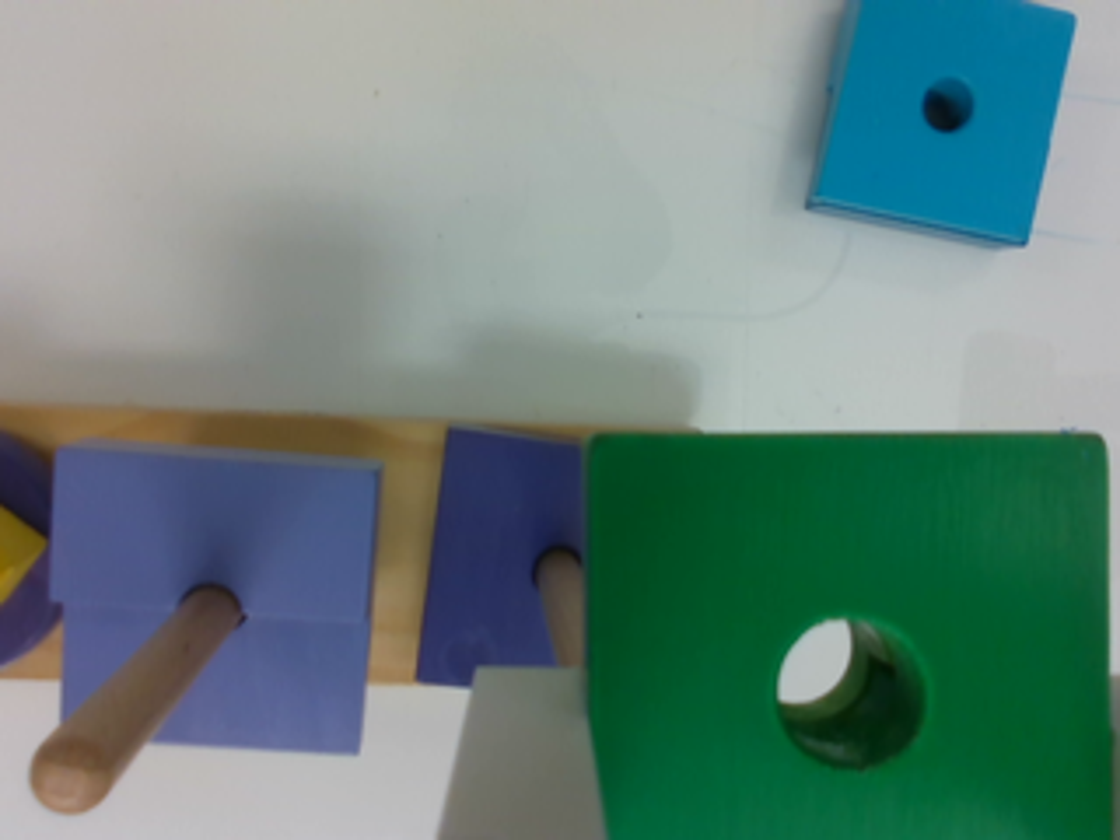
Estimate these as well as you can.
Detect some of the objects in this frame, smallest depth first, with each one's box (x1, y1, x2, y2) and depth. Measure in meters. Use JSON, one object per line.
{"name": "purple square block", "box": [52, 441, 382, 752], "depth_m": 0.263}
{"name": "yellow block", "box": [0, 508, 46, 606], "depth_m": 0.299}
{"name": "dark blue block", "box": [0, 434, 60, 668], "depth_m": 0.314}
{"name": "purple square block", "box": [416, 427, 584, 686], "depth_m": 0.323}
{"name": "wooden peg board", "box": [0, 406, 448, 682], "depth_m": 0.335}
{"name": "dark blue block", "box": [808, 0, 1074, 245], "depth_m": 0.346}

